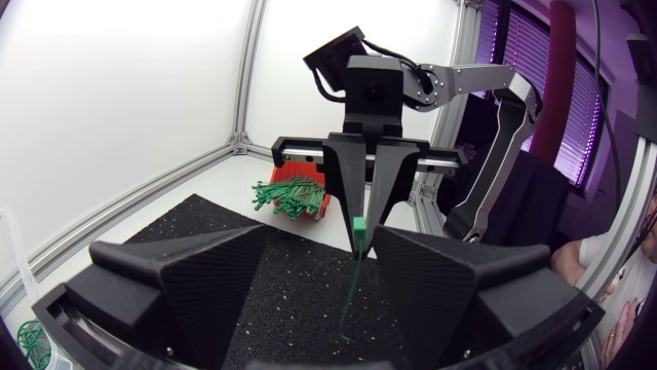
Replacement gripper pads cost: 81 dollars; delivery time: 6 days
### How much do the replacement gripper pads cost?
The replacement gripper pads cost 81 dollars.

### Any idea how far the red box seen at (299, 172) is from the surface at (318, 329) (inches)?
19.4 inches

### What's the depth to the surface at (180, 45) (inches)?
18.7 inches

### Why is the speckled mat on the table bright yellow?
It's actually black, not yellow.

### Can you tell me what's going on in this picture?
A robot arm with a black gripper holds a thin green strip over a dark speckled mat, with a container of similar green strips behind it and another gripper's black jaws in the foreground.

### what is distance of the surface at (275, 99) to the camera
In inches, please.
31.9 inches

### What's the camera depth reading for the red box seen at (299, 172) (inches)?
28.4 inches

